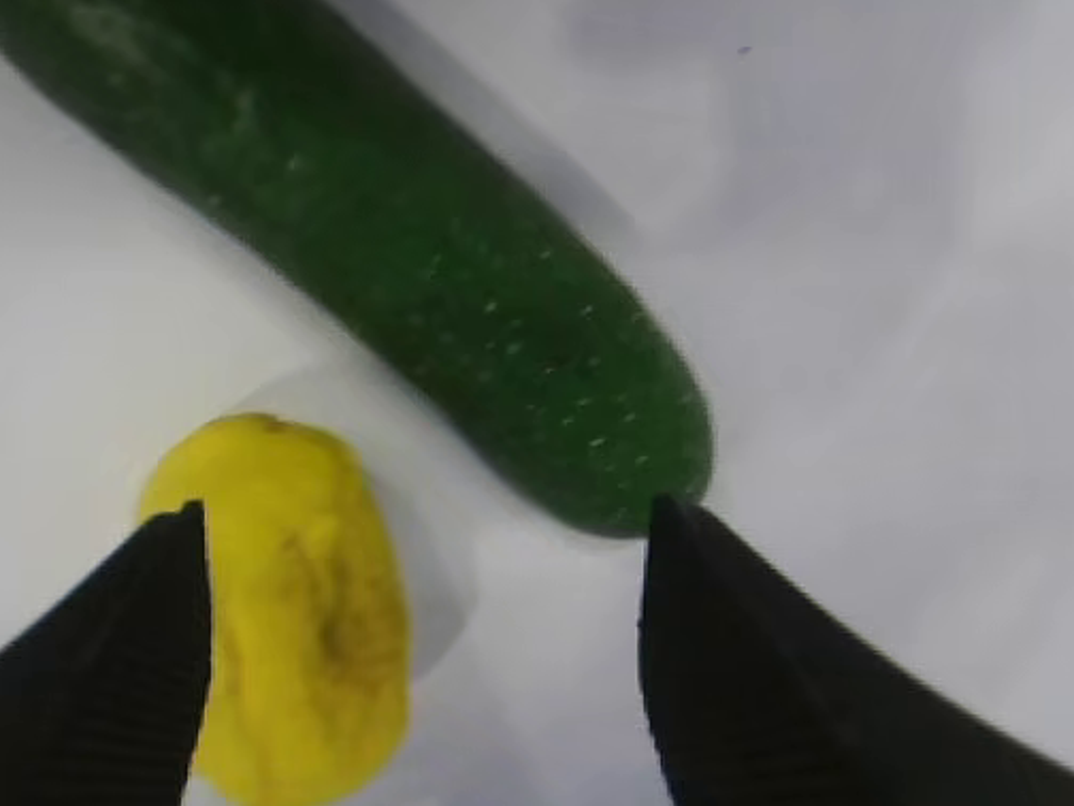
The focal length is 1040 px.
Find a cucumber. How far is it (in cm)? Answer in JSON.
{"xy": [158, 30], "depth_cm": 15.7}
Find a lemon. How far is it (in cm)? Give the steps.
Position in the image: (310, 696)
Edge pixels: (241, 414), (326, 805)
Span in the image = sqrt((326 - 241)**2 + (805 - 414)**2) = 400 px
Real span ~ 6.9 cm
Depth = focal length * real span / span in the image = 1040 * 6.9 / 400 = 17.9 cm
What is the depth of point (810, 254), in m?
0.246
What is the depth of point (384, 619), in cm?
18.0
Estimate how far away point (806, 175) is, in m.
0.243
